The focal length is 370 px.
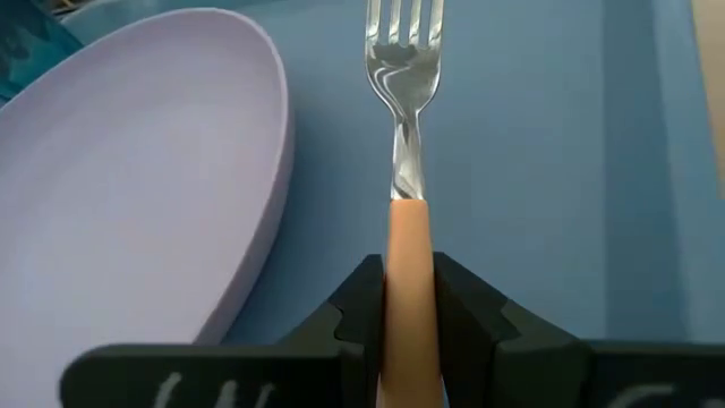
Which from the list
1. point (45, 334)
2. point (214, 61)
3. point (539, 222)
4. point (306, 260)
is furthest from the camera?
point (214, 61)

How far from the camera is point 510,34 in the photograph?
0.171 metres

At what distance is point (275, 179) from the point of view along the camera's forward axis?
0.125 metres

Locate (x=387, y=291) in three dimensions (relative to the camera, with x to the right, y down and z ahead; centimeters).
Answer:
(0.6, 2.1, 8.8)

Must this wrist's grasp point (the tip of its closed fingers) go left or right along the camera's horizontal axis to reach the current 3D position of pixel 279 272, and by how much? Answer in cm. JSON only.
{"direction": "left", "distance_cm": 4.5}

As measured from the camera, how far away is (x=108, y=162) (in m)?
0.225

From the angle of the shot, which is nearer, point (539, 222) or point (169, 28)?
point (539, 222)

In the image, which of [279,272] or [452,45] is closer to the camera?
[279,272]

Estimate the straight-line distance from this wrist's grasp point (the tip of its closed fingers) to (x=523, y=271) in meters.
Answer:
0.041

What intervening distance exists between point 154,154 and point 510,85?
0.644 ft

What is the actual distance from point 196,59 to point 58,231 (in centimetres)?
12.7

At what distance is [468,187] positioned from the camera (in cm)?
13.9

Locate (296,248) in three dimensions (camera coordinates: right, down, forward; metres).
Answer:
(-0.028, 0.018, 0.152)

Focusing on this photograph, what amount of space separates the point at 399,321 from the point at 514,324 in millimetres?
28

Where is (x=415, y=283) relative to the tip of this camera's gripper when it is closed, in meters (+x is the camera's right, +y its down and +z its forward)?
(0.002, 0.000, -0.021)

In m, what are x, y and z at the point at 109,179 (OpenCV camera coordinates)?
(-0.152, -0.015, 0.217)

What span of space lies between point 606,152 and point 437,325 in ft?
0.298

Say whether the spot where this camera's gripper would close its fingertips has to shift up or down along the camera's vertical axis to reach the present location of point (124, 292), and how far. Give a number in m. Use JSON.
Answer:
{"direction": "down", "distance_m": 0.022}

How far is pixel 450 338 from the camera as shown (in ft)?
0.254

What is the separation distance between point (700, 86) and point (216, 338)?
18.2 centimetres

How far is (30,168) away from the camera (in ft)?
0.737

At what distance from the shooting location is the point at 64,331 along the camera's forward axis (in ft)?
0.555

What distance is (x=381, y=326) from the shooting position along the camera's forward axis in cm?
8.5

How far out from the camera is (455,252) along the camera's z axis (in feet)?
0.422

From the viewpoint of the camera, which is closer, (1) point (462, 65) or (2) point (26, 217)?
(1) point (462, 65)

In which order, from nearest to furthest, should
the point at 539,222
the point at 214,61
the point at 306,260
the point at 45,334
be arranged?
the point at 539,222
the point at 306,260
the point at 45,334
the point at 214,61

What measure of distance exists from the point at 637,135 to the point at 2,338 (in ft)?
0.948
